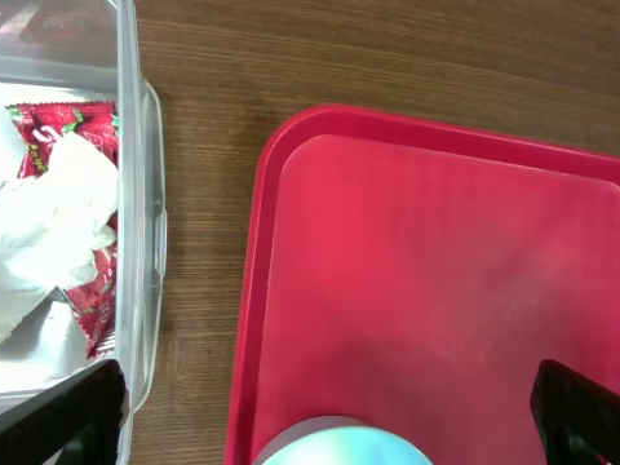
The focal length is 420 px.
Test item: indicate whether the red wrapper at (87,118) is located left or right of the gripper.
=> Left
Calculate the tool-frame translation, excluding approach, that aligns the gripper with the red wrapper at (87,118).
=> 12.1 centimetres to the left / 3.3 centimetres up
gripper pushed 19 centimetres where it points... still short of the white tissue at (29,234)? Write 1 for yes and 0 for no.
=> 0
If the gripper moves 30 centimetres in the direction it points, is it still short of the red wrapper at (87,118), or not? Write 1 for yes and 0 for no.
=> 0
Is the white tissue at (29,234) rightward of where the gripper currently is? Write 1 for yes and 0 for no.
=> 0
